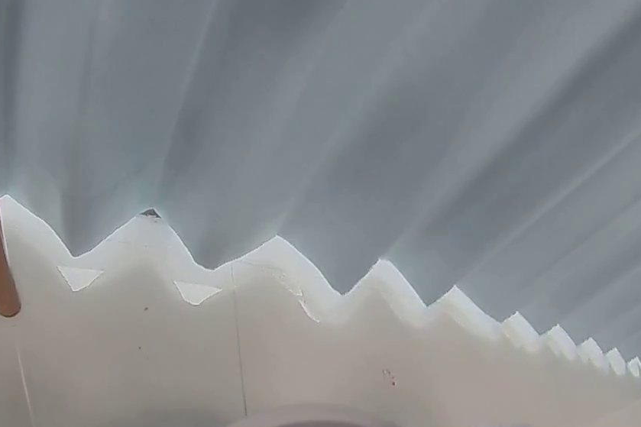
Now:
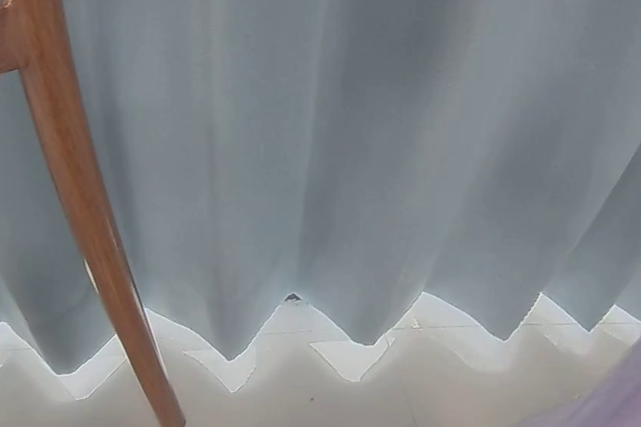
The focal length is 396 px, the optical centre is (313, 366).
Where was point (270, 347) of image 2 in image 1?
[118, 254]
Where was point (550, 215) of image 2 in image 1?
[400, 187]
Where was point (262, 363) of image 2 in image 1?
[108, 268]
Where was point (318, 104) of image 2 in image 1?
[209, 34]
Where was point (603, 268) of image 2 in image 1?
[450, 253]
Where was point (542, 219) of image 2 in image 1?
[392, 189]
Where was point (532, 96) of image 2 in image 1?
[409, 77]
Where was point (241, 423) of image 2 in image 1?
[74, 320]
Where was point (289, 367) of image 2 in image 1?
[131, 276]
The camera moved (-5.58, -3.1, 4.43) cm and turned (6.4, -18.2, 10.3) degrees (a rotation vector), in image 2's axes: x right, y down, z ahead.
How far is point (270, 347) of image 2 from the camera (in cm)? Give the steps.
Same point in image 1: (118, 254)
Lens distortion: too large to triangulate
Depth ≈ 54.3 cm
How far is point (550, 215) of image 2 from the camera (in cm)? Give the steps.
Same point in image 1: (400, 187)
Lens distortion: too large to triangulate
Depth ≈ 39.7 cm
